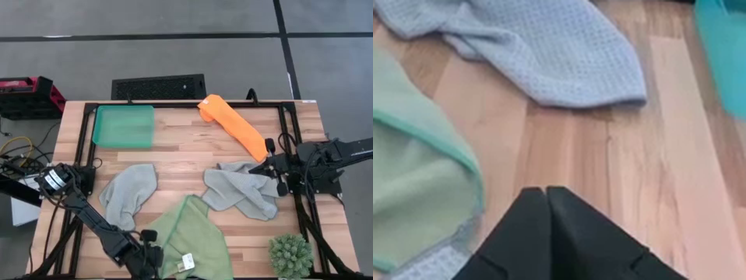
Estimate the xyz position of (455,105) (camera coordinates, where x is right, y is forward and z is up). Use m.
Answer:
(-0.098, 0.486, 0.032)

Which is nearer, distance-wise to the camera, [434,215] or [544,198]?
[544,198]

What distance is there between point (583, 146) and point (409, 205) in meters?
0.163

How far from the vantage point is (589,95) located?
51.9 centimetres

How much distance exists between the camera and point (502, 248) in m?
0.077

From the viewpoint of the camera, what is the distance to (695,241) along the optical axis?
0.414 metres

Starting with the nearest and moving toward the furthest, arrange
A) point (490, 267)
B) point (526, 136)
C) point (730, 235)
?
1. point (490, 267)
2. point (730, 235)
3. point (526, 136)

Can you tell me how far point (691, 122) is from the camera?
1.740ft

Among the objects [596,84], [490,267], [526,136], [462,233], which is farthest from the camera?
[596,84]

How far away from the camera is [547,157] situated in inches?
17.91

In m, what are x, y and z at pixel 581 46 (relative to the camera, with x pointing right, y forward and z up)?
(0.022, 0.573, 0.100)

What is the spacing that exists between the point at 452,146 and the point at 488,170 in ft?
0.128

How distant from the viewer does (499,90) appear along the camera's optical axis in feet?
1.693

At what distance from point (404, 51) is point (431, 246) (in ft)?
0.837

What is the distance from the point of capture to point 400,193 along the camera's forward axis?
0.390 meters

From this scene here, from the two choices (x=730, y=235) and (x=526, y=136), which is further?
(x=526, y=136)

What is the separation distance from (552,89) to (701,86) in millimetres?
171

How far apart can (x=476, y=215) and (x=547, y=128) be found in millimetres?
124

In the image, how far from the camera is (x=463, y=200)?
40.1 centimetres

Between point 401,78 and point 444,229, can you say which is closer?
point 444,229

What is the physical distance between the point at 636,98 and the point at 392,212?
0.855 ft

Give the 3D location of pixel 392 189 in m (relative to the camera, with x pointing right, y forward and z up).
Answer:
(-0.127, 0.390, -0.037)

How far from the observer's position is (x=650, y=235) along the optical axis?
411 millimetres
